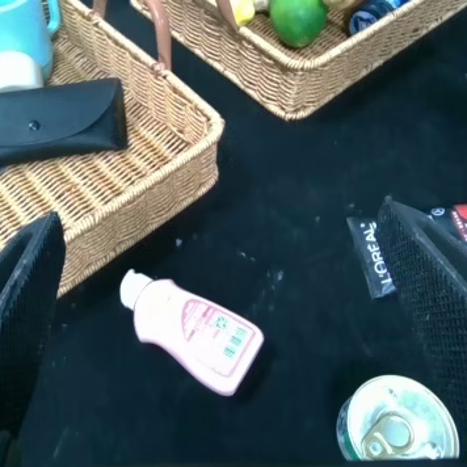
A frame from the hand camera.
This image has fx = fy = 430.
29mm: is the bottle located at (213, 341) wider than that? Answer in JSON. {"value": true}
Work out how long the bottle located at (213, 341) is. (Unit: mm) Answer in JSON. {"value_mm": 110}
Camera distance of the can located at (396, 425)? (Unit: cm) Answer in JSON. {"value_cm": 26.2}
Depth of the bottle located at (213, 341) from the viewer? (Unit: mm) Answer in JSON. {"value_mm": 296}
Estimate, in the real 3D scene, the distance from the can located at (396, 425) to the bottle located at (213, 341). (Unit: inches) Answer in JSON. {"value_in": 4.9}
